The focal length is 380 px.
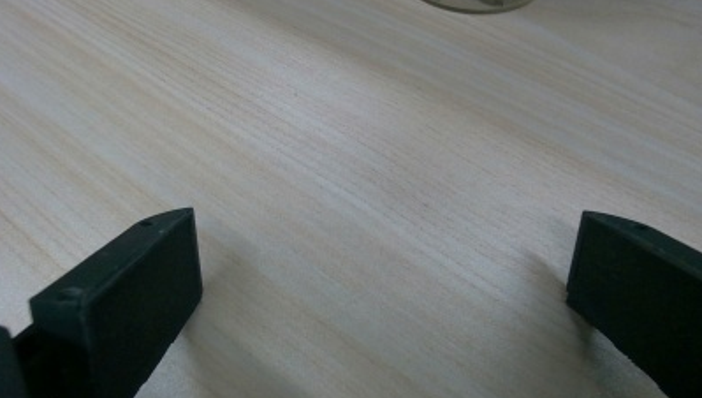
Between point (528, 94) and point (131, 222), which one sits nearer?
point (131, 222)

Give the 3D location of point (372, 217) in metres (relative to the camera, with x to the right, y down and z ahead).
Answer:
(0.006, 0.005, 0.108)

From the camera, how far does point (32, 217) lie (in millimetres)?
108

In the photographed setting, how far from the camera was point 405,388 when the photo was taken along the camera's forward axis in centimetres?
8.9

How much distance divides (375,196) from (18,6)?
0.527 ft

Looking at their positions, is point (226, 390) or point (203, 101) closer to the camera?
point (226, 390)

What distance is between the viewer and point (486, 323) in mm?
95

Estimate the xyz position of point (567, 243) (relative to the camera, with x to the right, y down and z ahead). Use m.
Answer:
(0.059, 0.012, 0.104)

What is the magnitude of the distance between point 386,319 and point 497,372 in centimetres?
2.8

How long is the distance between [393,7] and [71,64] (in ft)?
0.391

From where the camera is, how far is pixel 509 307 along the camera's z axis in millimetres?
97

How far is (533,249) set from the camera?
0.103 metres

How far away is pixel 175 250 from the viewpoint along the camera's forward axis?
7.1 cm

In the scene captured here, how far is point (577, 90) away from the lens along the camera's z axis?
0.128 m

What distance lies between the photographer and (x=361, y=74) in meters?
0.131

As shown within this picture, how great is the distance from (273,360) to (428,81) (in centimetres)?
9.8

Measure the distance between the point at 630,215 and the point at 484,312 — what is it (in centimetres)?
5.2

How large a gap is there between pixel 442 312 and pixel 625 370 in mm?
44

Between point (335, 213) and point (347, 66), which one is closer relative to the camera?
point (335, 213)

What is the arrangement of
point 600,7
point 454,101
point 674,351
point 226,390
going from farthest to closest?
point 600,7 → point 454,101 → point 226,390 → point 674,351

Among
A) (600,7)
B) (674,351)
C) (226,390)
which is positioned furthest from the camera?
(600,7)

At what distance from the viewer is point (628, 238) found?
0.071 meters

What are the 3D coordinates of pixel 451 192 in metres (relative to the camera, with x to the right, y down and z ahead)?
(0.029, -0.002, 0.111)
